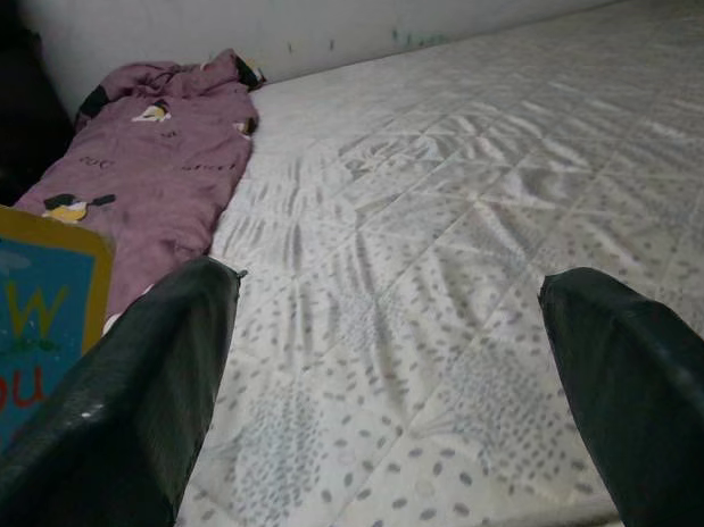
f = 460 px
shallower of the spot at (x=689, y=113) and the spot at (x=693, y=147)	The spot at (x=693, y=147).
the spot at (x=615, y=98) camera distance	69.4 cm.
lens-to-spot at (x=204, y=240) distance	55.4 cm.
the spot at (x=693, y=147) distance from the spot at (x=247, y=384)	54.4 cm.
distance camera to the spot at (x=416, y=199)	54.7 cm.
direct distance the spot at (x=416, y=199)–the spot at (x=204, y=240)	25.9 cm.
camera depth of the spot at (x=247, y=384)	35.1 cm.
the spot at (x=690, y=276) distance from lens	34.7 cm.
